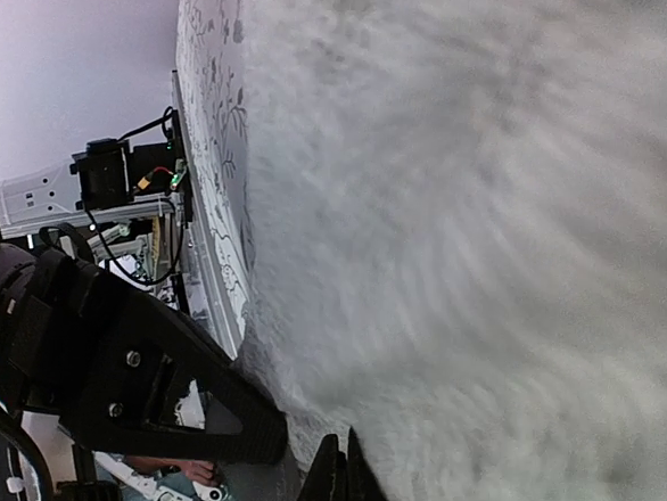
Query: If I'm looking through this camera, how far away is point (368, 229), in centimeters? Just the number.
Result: 8.2
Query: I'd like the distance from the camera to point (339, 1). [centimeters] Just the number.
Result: 7.9
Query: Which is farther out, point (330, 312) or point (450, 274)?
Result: point (330, 312)
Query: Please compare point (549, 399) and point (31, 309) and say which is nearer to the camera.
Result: point (549, 399)
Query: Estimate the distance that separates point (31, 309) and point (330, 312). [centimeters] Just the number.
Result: 10.8
